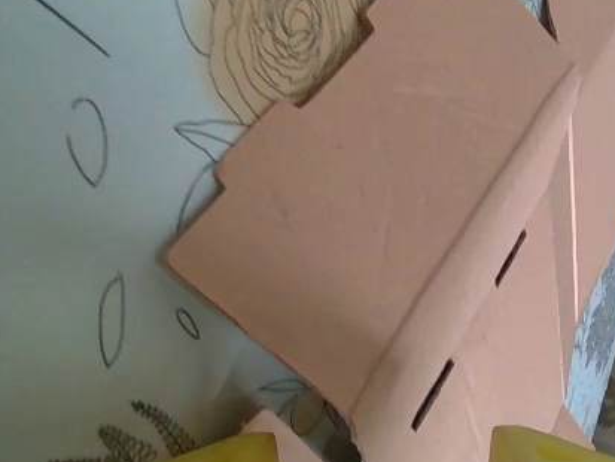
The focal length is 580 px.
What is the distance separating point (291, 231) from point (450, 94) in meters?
0.046

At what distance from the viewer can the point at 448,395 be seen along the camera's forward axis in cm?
14.4

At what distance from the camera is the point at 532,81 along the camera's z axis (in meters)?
0.123

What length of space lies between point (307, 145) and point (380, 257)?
2.3 centimetres

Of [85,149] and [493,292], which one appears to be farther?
[493,292]

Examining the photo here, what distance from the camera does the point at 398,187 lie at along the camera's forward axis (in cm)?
10.4

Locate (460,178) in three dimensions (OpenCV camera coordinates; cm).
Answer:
(3.0, -1.0, 11.0)

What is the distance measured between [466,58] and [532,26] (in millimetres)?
23

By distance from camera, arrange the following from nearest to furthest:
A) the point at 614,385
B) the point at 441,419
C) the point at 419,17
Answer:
the point at 419,17
the point at 441,419
the point at 614,385

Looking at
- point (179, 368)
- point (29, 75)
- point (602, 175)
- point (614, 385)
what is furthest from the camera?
point (614, 385)

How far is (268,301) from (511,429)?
0.042 metres

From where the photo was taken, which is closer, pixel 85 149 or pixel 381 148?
pixel 85 149

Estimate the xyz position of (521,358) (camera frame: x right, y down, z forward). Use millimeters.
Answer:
(72, 43, 188)

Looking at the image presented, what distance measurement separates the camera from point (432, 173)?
0.354ft

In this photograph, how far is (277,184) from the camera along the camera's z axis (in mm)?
96

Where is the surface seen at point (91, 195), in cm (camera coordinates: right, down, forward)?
(-2.7, -0.4, 7.8)

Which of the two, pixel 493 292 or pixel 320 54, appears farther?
pixel 493 292

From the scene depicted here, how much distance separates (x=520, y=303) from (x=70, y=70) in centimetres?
14.3

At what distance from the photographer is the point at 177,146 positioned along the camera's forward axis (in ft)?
0.285

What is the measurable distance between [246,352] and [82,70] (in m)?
0.055

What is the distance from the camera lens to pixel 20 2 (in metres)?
0.068

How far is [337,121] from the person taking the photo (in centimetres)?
10.3

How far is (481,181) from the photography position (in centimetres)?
11.2
